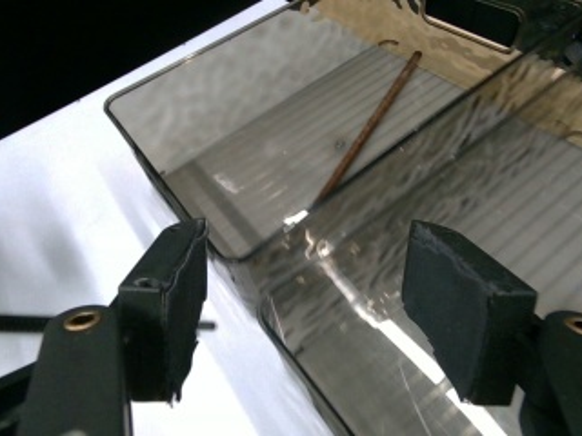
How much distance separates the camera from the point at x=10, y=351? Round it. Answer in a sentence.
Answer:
From where the picture was taken, the point at x=10, y=351 is about 9 in away.
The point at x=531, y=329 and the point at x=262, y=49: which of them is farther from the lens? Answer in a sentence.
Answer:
Out of the point at x=531, y=329 and the point at x=262, y=49, the one further from the camera is the point at x=262, y=49.
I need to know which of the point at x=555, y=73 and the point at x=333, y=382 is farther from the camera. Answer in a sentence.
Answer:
When the point at x=555, y=73 and the point at x=333, y=382 are compared by camera distance, the farther is the point at x=555, y=73.
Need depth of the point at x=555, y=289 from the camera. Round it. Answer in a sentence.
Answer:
The distance from the camera to the point at x=555, y=289 is 9 in.
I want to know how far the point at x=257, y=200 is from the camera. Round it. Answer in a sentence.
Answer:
The distance from the camera to the point at x=257, y=200 comes out to 11 in.
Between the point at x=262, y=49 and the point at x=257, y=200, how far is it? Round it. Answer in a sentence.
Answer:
In the real scene, the point at x=257, y=200 and the point at x=262, y=49 are separated by 5 in, point to point.
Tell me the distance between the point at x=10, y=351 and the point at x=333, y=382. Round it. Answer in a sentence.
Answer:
The point at x=333, y=382 lies at a distance from the point at x=10, y=351 of about 8 in.
